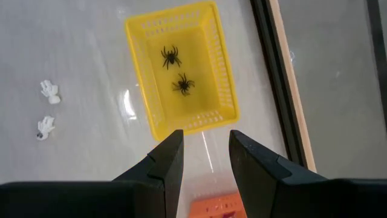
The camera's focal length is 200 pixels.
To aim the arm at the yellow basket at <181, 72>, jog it 2.7 centimeters to the left and 0.2 centimeters up.
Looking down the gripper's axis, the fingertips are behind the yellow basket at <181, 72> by 19.4 centimeters.
